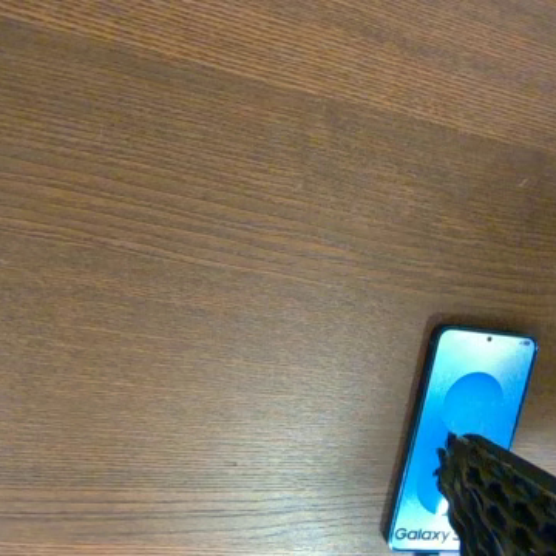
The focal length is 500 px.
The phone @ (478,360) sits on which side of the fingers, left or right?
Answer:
right
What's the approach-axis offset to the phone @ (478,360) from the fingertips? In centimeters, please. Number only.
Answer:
19.4
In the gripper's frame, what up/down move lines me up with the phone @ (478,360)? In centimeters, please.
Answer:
11.6 down
